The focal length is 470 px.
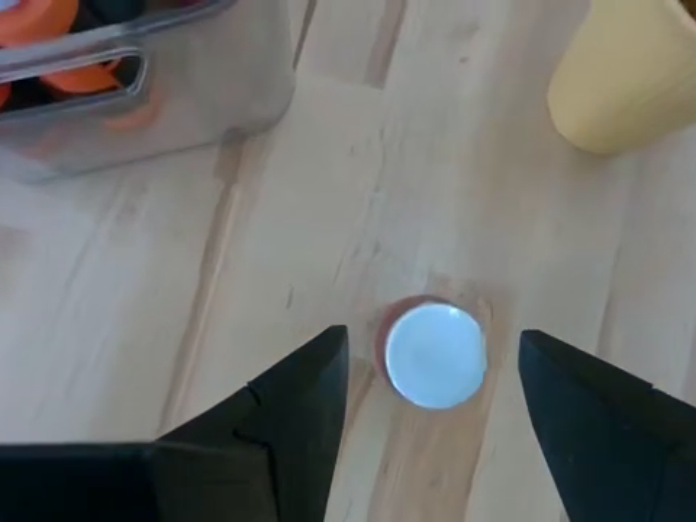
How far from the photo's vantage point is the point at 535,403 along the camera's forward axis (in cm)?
9.3

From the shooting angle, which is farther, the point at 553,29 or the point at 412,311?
the point at 553,29

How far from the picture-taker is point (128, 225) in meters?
0.227

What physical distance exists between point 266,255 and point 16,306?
0.372ft

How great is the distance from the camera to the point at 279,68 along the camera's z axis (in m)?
0.207

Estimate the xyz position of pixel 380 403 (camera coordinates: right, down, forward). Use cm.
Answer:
(1.5, 6.6, 21.6)

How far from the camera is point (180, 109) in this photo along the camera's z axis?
18.5 cm

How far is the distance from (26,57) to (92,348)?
0.445 feet

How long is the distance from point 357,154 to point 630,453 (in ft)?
0.611

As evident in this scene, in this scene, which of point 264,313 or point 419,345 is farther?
point 264,313

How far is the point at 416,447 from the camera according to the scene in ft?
0.699

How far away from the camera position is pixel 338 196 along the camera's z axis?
226 mm

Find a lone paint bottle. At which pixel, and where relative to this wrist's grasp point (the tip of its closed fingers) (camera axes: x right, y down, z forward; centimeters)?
(434, 353), offset (0.2, 0.3, 1.1)

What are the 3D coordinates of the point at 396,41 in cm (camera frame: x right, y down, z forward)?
(2.5, -10.9, 23.3)

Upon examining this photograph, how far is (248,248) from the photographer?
0.224 metres

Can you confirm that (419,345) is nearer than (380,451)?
Yes

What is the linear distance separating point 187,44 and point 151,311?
12.8 cm

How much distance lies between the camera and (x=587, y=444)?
0.241 feet
